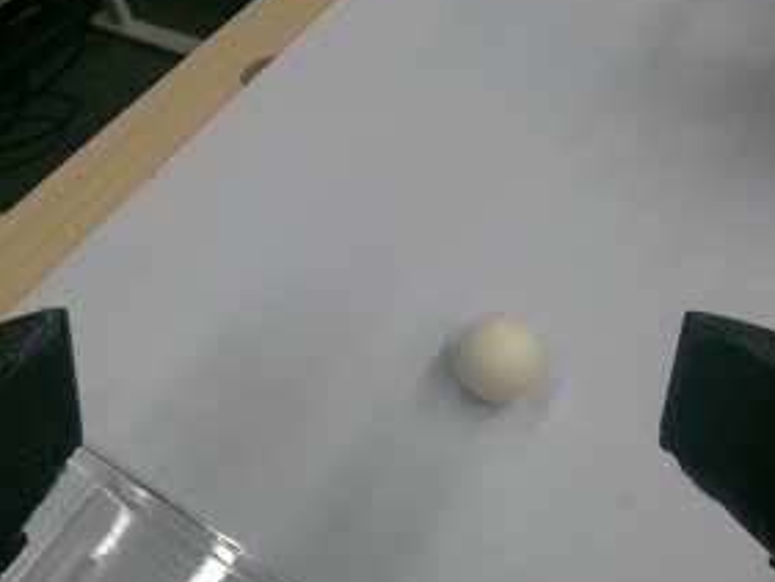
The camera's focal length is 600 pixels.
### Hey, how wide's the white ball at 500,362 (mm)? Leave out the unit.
38

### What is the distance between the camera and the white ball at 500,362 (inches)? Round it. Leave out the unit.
10

